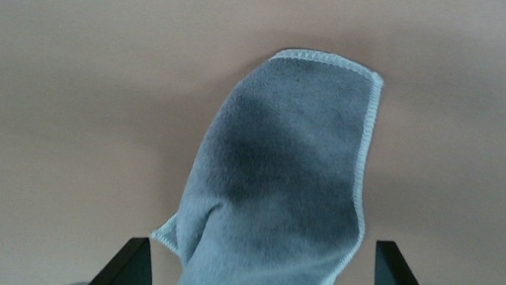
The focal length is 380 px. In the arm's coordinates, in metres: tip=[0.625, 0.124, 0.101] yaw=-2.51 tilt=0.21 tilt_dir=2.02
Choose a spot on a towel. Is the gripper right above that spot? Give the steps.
Towel: pixel (285, 186)
Going straight down, the gripper lands at: (278, 159)
Gap right in the picture ~ 0.004 m
Gap up in the picture ~ -0.018 m
Picture right, in the arm's axes = (cos(yaw), sin(yaw)) = (cos(-2.51), sin(-2.51)) = (-0.807, -0.590)
Picture up, in the arm's axes = (-sin(yaw), cos(yaw)) = (0.590, -0.807)
Move = gap right * picture right + gap up * picture up = 0.004 * (-0.807, -0.590) + (-0.018) * (0.590, -0.807) = (-0.014, 0.012) m
Target = tip + move = (0.625, 0.124) + (-0.014, 0.012) = (0.611, 0.136) m
Distance to move = sqrt((-0.014)**2 + 0.012**2) = 0.018 m
Lined up (within 0.02 m)? 0.018 < 0.02, so yes
